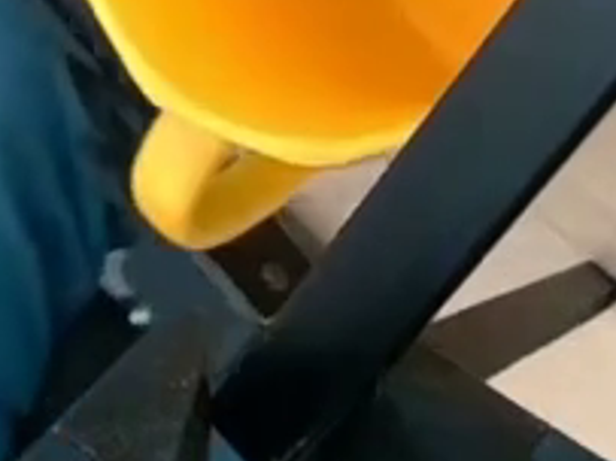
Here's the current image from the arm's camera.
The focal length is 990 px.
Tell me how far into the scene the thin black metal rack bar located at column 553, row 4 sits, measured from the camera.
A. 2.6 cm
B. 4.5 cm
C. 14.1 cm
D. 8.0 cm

D. 8.0 cm

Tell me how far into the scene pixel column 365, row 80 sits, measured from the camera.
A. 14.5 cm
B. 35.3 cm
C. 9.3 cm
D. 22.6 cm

A. 14.5 cm

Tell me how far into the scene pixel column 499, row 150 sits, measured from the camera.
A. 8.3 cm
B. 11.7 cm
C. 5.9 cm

A. 8.3 cm

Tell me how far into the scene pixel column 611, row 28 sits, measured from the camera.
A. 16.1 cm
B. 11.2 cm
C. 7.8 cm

C. 7.8 cm

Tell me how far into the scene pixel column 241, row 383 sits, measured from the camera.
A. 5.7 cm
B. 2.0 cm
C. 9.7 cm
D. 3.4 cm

C. 9.7 cm

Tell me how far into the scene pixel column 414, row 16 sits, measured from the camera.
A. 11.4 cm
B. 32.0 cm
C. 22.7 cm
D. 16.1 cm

D. 16.1 cm

